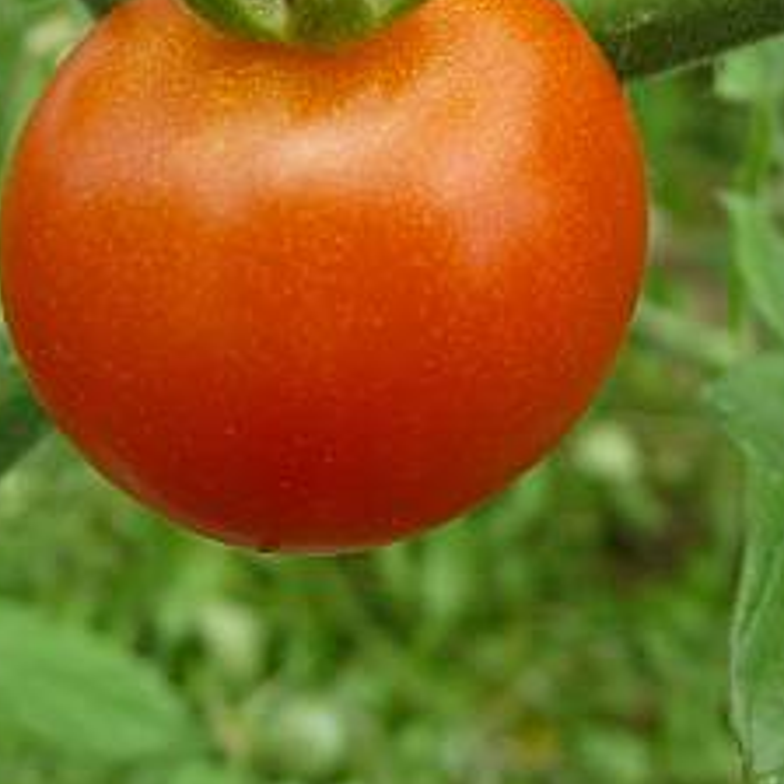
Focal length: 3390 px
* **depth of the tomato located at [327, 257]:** 156 mm
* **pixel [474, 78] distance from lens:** 159 mm
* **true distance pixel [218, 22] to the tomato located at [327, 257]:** 12 mm
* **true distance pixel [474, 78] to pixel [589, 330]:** 14 mm
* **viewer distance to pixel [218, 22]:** 158 mm
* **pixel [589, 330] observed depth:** 162 mm
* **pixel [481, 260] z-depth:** 157 mm
